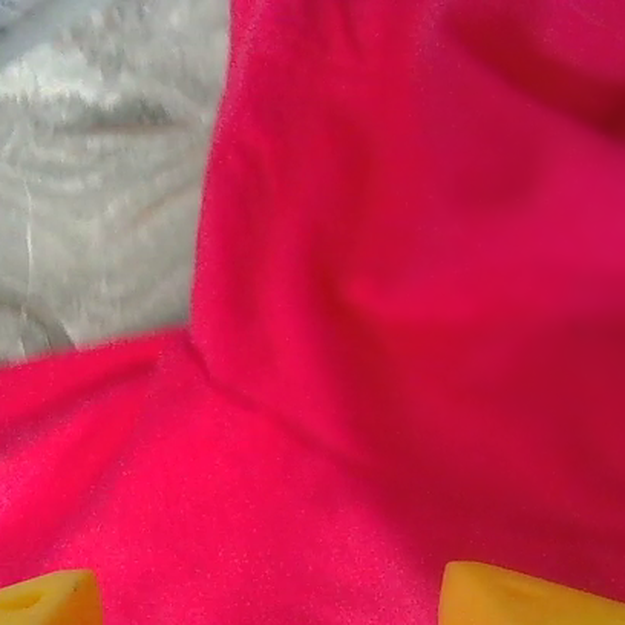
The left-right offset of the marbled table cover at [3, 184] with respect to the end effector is 10.8 centimeters to the left.
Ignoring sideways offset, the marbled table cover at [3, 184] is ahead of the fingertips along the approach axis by 18.5 centimeters.
